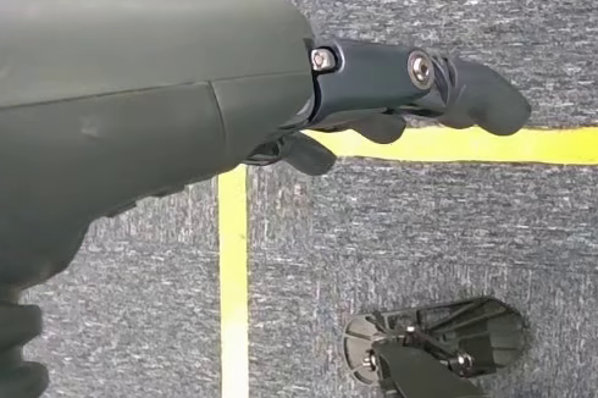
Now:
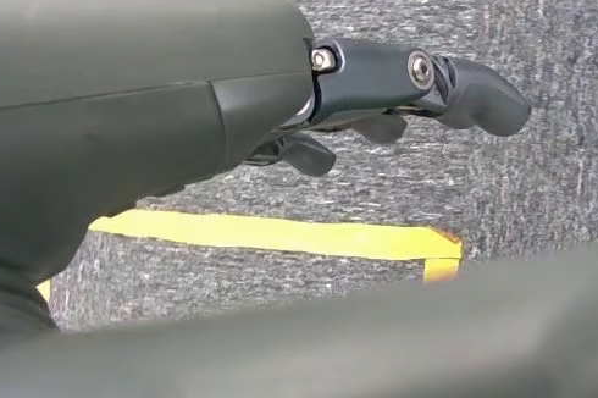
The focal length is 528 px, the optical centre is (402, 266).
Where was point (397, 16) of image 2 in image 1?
out of view
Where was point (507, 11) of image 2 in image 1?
out of view
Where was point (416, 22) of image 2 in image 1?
out of view
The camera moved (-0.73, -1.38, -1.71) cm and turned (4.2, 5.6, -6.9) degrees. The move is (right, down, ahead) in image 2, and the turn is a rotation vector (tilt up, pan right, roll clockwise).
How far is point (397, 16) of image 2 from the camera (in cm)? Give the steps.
Same point in image 1: out of view, so can't triangulate
Depth by eye ≈ 66.3 cm
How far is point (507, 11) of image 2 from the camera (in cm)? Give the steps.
Same point in image 1: out of view, so can't triangulate
Depth by eye ≈ 64.3 cm
